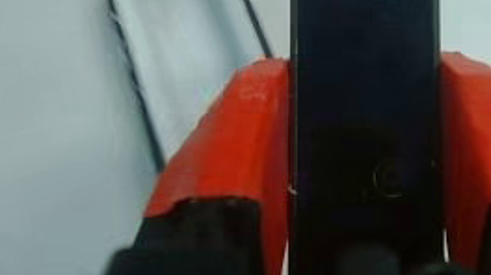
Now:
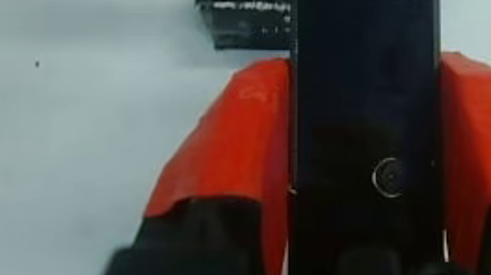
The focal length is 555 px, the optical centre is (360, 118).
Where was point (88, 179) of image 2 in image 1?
out of view
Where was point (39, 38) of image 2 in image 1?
out of view
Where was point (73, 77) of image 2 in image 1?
out of view
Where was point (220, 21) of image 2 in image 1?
out of view
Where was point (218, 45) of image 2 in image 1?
out of view
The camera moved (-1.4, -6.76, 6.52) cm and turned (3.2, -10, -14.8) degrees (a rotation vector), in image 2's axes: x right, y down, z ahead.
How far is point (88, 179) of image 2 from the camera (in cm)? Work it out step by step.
In image 1: out of view, so can't triangulate
Depth: about 17.4 cm
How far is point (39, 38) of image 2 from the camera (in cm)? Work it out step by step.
In image 1: out of view, so can't triangulate
Depth: about 19.7 cm
